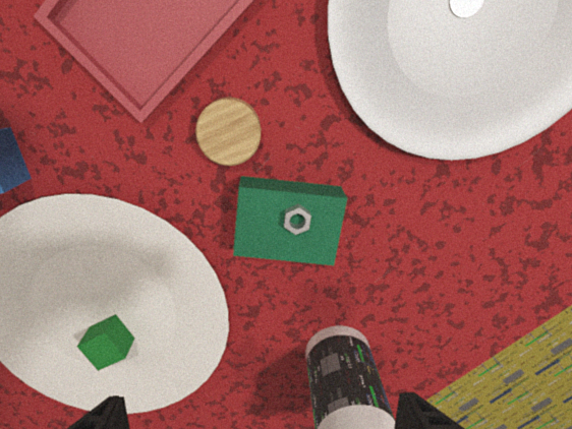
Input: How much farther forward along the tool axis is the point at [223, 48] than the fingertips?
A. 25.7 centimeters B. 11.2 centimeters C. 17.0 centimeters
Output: A
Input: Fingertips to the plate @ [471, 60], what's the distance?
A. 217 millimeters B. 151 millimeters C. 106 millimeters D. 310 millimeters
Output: D
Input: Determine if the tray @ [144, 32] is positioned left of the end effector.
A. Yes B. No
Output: A
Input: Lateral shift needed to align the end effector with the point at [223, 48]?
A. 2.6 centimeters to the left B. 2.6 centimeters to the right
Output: A
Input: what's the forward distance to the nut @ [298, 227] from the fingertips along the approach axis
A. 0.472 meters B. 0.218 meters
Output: B
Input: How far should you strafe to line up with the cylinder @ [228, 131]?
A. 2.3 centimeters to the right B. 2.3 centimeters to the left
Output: B
